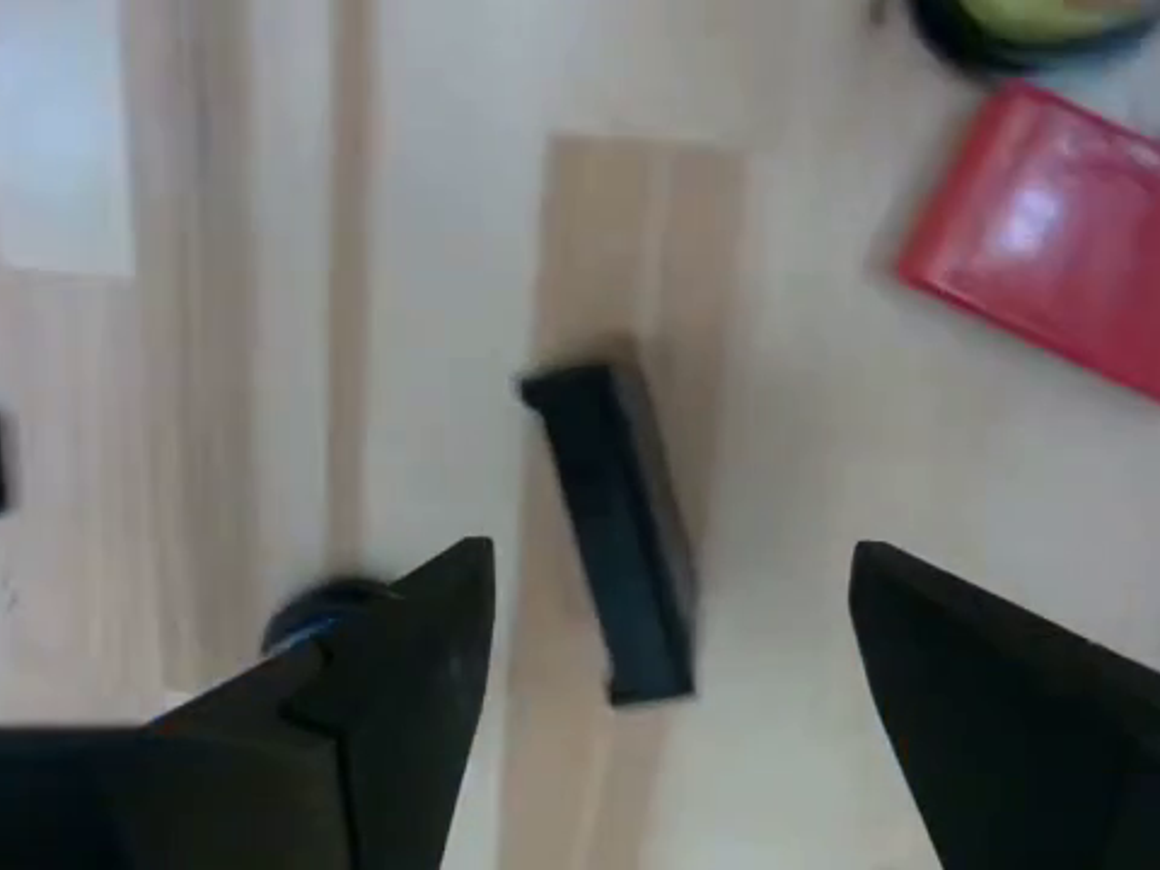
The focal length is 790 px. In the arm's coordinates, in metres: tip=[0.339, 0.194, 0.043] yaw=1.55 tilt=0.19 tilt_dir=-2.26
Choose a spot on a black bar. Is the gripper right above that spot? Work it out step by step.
Black bar: at (617, 564)
Spot straight below the gripper: (687, 493)
Gap right in the image ≈ -0.011 m
Gap up in the image ≈ -0.007 m
Image right, in the arm's axes = (cos(yaw), sin(yaw)) = (cos(1.55), sin(1.55)) = (0.021, 1.000)
Image up, in the arm's axes = (-sin(yaw), cos(yaw)) = (-1.000, 0.021)
Move = gap right * image right + gap up * image up = -0.011 * (0.021, 1.000) + (-0.007) * (-1.000, 0.021) = (0.007, -0.011) m
Goal = tip + move = (0.339, 0.194) + (0.007, -0.011) = (0.346, 0.183) m
Length of the move = sqrt(0.007^2 + (-0.011)^2) = 0.013 m
Lined up (within 0.02 m)? 0.013 < 0.02, so yes
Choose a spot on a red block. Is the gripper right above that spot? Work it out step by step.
Red block: at (1134, 254)
Spot straight below the gripper: (687, 493)
Gap right in the image ≈ 0.068 m
Gap up in the image ≈ 0.043 m
Image right, in the arm's axes = (cos(yaw), sin(yaw)) = (cos(1.55), sin(1.55)) = (0.021, 1.000)
Image up, in the arm's axes = (-sin(yaw), cos(yaw)) = (-1.000, 0.021)
Move = gap right * image right + gap up * image up = 0.068 * (0.021, 1.000) + 0.043 * (-1.000, 0.021) = (-0.042, 0.069) m
Goal = tip + move = (0.339, 0.194) + (-0.042, 0.069) = (0.297, 0.263) m
Length of the move = sqrt((-0.042)^2 + 0.069^2) = 0.081 m
Lined up (within 0.02 m)? 0.081 >= 0.02, so no
